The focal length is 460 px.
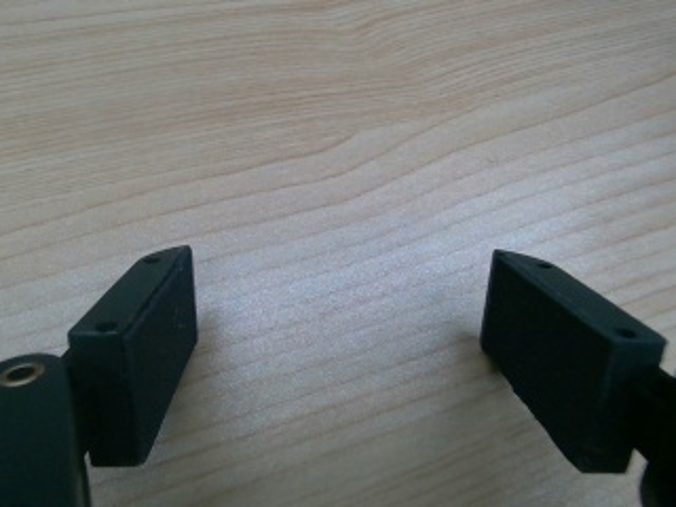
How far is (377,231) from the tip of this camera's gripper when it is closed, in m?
0.022

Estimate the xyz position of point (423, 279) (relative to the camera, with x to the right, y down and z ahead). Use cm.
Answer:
(2.2, 0.7, 12.2)

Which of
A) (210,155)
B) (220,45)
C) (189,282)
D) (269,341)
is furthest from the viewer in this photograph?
(220,45)

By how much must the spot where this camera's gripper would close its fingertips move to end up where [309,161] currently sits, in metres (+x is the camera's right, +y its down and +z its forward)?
(-0.008, -0.035, 0.023)

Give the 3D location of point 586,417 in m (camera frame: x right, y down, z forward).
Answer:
(0.036, 0.024, 0.070)

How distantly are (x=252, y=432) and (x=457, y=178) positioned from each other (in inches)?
3.57

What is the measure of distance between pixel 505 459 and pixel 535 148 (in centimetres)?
9.2

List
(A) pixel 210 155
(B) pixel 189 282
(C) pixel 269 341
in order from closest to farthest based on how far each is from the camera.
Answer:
(B) pixel 189 282
(C) pixel 269 341
(A) pixel 210 155

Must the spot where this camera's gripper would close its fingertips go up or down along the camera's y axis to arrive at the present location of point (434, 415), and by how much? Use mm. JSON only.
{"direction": "down", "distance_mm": 29}

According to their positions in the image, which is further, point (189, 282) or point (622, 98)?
point (622, 98)

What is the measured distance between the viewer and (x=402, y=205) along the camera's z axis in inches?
5.20

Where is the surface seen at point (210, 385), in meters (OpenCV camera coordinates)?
(-0.030, 0.030, 0.104)

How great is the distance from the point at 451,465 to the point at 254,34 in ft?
0.484

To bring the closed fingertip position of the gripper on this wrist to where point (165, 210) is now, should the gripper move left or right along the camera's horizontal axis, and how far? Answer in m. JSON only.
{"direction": "left", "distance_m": 0.047}

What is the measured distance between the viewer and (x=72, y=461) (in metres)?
0.047

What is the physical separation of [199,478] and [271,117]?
103mm

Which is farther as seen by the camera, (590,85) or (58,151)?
(590,85)

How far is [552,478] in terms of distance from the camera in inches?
4.00

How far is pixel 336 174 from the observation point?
0.135 metres

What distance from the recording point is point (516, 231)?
132mm

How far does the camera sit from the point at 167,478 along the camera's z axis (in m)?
0.093

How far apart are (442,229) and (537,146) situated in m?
0.046

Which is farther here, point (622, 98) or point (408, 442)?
point (622, 98)

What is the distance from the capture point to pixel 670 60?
0.173 metres

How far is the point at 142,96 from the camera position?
0.143m

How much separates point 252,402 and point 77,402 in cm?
4.6

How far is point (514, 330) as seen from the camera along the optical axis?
87mm
